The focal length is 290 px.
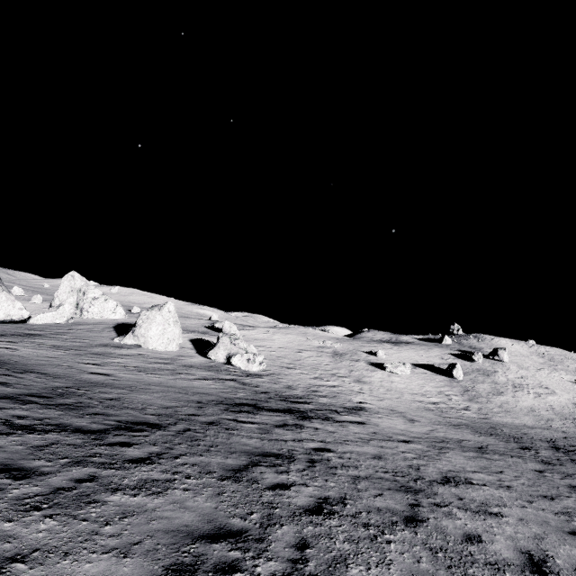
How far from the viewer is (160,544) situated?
4102mm

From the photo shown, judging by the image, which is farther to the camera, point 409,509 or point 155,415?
point 155,415

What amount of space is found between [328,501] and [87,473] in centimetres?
499

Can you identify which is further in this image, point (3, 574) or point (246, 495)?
point (246, 495)

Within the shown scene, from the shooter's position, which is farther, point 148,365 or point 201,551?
point 148,365

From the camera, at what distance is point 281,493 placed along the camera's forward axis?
637 cm

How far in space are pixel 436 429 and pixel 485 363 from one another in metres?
38.9

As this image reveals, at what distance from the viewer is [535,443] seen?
1898cm

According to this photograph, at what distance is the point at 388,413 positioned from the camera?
20.7 m

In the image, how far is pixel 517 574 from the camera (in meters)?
5.05

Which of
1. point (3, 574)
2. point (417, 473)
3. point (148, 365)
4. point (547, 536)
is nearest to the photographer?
point (3, 574)

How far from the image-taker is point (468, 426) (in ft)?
72.4

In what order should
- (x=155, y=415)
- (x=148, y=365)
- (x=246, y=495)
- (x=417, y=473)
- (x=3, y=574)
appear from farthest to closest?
(x=148, y=365) > (x=155, y=415) > (x=417, y=473) > (x=246, y=495) > (x=3, y=574)

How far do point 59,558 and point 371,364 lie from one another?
39.2m

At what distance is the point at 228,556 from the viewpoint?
4133 millimetres

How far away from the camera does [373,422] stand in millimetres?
16562

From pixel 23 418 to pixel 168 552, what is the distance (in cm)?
658

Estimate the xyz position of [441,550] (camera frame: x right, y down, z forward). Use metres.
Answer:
(2.86, 4.89, 5.37)

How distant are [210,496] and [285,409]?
10047 mm

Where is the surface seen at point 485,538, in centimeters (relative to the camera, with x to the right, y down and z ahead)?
(417, 529, 608)

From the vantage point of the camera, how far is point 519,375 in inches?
1727

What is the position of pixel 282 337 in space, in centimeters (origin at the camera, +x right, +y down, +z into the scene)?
(-97, 828, 4775)

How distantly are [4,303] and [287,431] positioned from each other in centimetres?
3605
